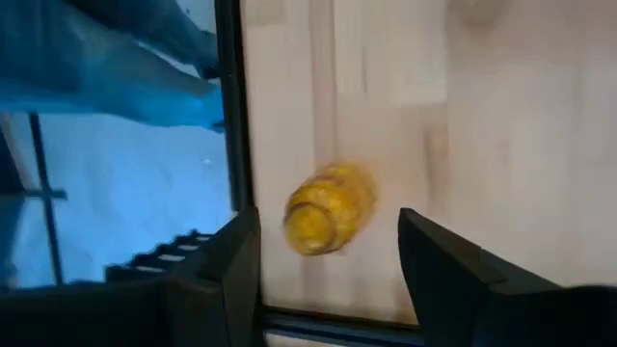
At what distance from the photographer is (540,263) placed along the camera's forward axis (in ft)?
0.87

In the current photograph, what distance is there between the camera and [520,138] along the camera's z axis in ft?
0.84

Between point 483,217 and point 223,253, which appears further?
point 483,217

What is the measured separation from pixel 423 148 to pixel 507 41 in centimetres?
10.7

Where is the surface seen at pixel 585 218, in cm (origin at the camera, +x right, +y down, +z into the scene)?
(22.4, 3.8, 25.0)

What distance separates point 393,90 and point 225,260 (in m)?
0.26

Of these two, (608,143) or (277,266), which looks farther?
(277,266)

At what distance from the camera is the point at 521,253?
0.27m

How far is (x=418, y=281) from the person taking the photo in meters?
0.09

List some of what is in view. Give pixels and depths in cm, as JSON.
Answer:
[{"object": "black frame rail", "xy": [228, 116], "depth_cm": 34.3}, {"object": "yellow vase", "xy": [329, 207], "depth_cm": 23.5}]

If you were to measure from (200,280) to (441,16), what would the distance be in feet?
0.95

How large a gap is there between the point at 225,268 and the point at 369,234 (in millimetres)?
263

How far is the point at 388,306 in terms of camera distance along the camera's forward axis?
0.32m

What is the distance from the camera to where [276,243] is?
34.9 centimetres

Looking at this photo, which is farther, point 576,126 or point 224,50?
point 224,50

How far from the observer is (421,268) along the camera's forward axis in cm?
8.5

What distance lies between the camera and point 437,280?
0.253ft

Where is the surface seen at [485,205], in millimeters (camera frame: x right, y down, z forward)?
(156, 30, 273)
